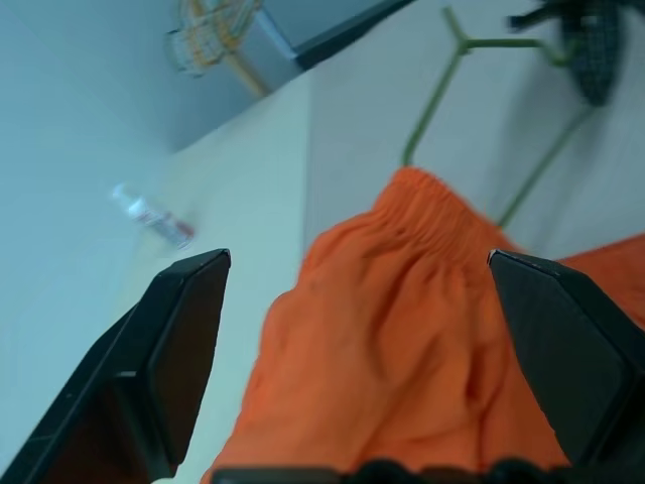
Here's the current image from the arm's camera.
For this photo, is the point at x=186, y=324 or the point at x=143, y=265 closer to the camera? -> The point at x=186, y=324 is closest.
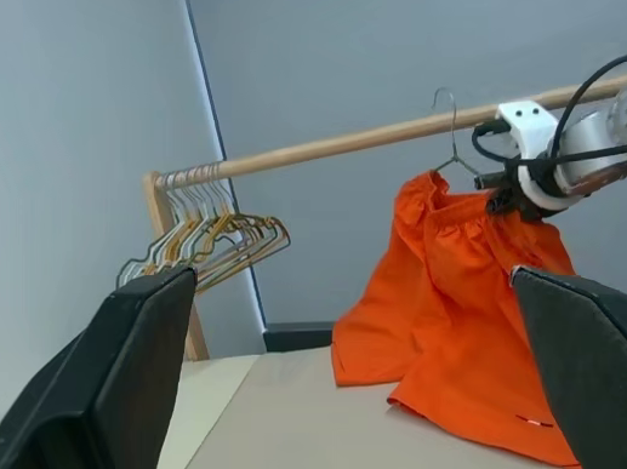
For this photo, is the point at x=540, y=149 or the point at x=598, y=452 closer to the camera? -> The point at x=598, y=452 is closest.
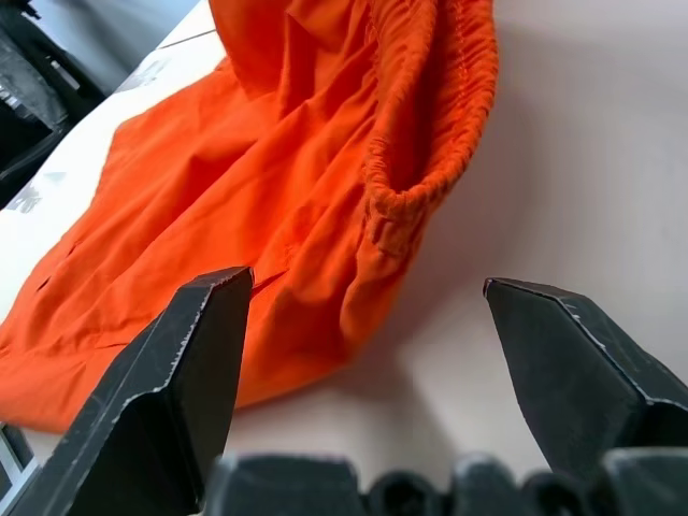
For this photo, is the point at x=296, y=33 or the point at x=362, y=417 closer to the camera? -> The point at x=362, y=417 is closest.
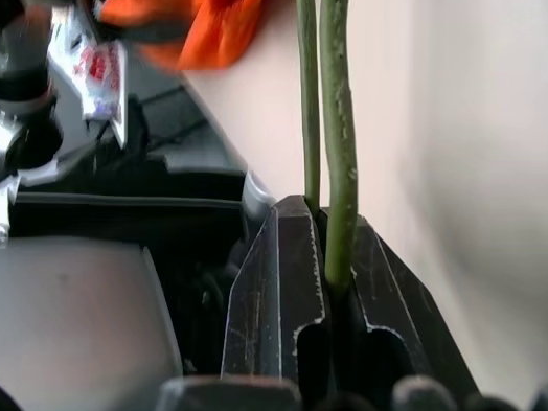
For this photo, is the point at x=28, y=46 or the point at x=252, y=295 closer to the camera? -> The point at x=252, y=295 is closest.
